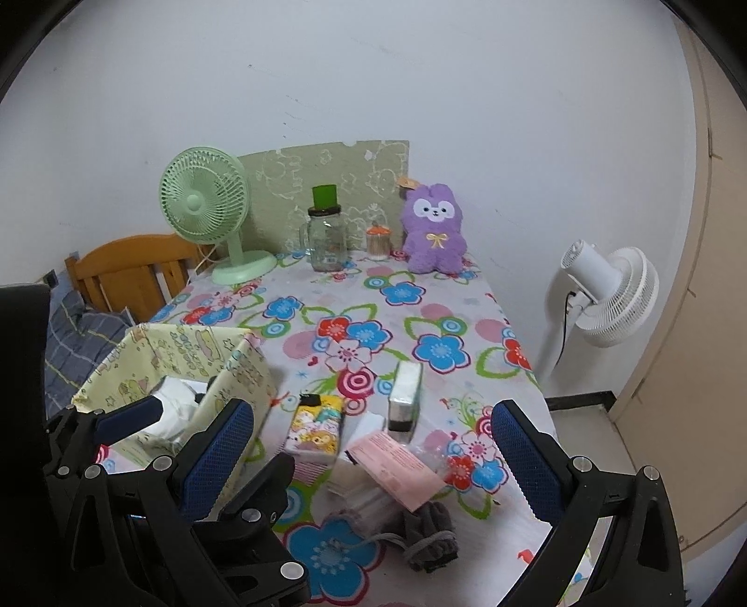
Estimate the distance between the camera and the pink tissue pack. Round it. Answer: 22 centimeters.
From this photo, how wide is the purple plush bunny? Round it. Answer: 13 centimeters.
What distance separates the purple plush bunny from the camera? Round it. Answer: 58 centimeters.
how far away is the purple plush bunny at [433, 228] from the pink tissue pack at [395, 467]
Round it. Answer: 49 centimeters.
